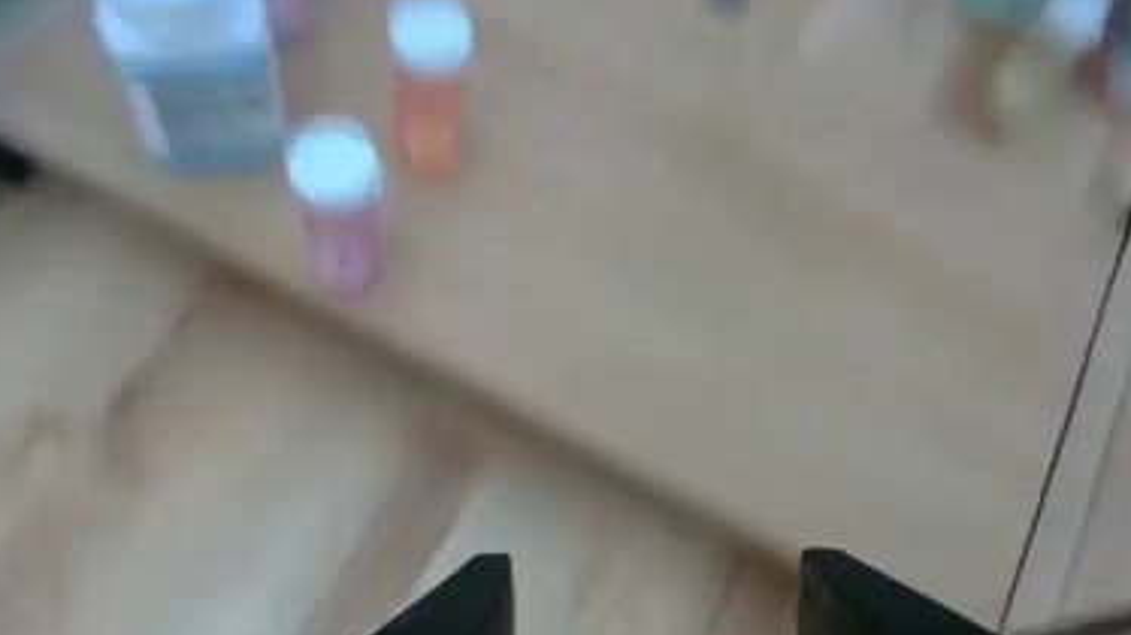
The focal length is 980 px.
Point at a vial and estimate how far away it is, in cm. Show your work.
Pixel: (331, 149)
Edges: (302, 210), (383, 206)
Size in the image = √((383 − 302)² + (210 − 206)²) = 81 px
Real size ≈ 2.4 cm
Distance from the camera = focal length × real size / size in the image = 980 × 2.4 / 81 = 29.0 cm
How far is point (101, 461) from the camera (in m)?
0.347
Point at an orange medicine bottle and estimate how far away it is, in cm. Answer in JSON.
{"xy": [430, 34], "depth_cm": 30.5}
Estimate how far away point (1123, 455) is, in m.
0.410
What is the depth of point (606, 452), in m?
0.329
